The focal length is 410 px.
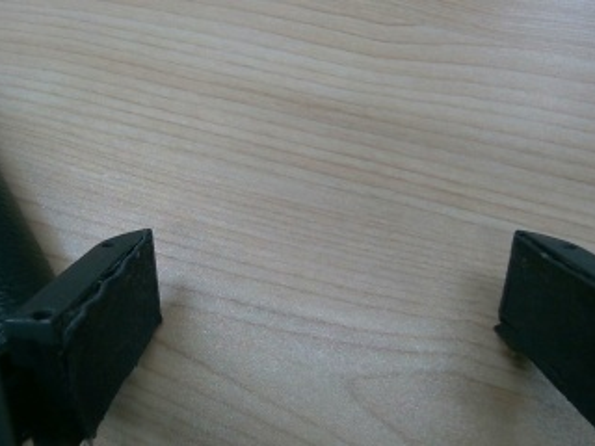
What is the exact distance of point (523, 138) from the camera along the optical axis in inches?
4.87

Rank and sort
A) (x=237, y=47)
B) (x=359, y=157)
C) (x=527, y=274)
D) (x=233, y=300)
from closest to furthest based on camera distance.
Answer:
(x=527, y=274) → (x=233, y=300) → (x=359, y=157) → (x=237, y=47)

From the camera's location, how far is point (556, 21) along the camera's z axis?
0.492 feet

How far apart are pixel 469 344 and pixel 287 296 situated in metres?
0.044

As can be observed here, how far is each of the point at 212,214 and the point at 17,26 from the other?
11.5 cm

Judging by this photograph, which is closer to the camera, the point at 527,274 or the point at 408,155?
the point at 527,274

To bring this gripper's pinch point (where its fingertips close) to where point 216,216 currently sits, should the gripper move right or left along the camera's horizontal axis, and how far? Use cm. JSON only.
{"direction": "left", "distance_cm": 3.0}

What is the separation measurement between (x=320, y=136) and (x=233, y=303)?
5.7cm

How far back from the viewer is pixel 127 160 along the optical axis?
0.120 meters

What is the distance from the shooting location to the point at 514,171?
0.118 metres

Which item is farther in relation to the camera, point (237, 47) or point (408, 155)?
point (237, 47)

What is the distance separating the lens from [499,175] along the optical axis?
11.7 cm

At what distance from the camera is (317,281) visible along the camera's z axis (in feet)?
0.335

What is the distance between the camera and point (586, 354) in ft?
0.213

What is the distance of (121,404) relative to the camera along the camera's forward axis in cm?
8.8

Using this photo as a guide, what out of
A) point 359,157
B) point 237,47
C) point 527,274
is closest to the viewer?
point 527,274

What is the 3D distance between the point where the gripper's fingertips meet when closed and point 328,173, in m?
0.021

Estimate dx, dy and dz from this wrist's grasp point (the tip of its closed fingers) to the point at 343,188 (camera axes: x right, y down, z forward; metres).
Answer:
(0.005, -0.016, 0.003)

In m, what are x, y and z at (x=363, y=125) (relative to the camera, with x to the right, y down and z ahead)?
(0.021, -0.030, 0.126)

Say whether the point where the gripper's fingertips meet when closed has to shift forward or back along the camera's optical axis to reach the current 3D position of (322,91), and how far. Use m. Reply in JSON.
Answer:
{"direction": "forward", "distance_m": 0.021}

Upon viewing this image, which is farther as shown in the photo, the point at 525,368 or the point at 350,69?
the point at 350,69

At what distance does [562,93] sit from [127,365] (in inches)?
5.86

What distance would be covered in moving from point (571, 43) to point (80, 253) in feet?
0.573

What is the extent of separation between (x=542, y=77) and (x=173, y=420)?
5.95 inches

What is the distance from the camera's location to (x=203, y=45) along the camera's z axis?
0.144m

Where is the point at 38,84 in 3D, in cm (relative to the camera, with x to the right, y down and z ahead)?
(-8.8, -4.7, 13.5)

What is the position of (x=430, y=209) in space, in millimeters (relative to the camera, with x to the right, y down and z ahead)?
(37, -4, 112)
